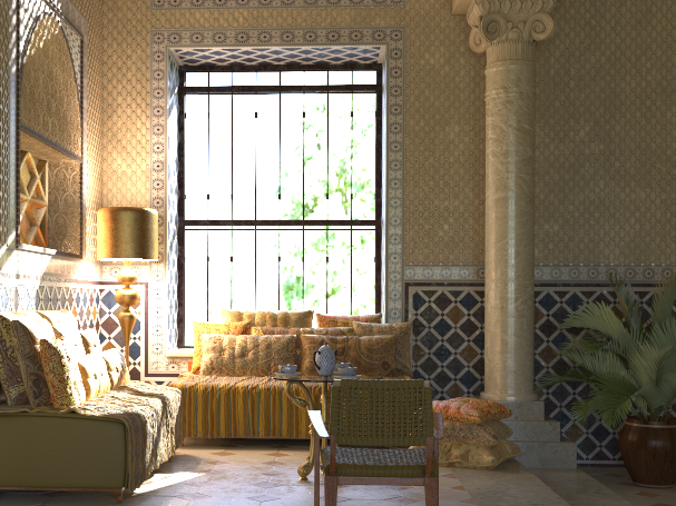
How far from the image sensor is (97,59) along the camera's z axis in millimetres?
12453

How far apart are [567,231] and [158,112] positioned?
5.43m

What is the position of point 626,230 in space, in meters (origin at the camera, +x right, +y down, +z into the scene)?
(3.60, -0.27, 12.72)

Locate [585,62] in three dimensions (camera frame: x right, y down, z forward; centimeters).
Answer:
(309, -238, 1280)

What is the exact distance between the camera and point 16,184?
9.14 metres

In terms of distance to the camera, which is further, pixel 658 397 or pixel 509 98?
pixel 509 98

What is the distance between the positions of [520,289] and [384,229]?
2.01 metres

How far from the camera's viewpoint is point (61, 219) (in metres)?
11.3

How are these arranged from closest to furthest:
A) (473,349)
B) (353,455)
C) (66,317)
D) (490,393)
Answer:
(353,455) → (66,317) → (490,393) → (473,349)

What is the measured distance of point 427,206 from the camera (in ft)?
41.7

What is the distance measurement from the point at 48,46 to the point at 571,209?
6.66 metres

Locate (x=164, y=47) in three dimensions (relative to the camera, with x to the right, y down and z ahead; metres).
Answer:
(-2.25, -2.66, 12.77)

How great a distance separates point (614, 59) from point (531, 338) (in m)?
3.77

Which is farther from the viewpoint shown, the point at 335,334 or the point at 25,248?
the point at 335,334

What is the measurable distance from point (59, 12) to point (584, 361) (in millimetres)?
6961

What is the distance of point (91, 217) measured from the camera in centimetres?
1210

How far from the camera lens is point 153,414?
891 cm

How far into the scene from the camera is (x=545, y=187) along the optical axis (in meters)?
12.7

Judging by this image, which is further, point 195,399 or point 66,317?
point 195,399

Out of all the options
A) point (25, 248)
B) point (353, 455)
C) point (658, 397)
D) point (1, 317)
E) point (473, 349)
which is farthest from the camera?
point (473, 349)

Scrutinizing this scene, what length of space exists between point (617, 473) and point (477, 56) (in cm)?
546

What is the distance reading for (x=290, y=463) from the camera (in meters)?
10.2

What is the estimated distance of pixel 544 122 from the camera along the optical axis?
1277cm
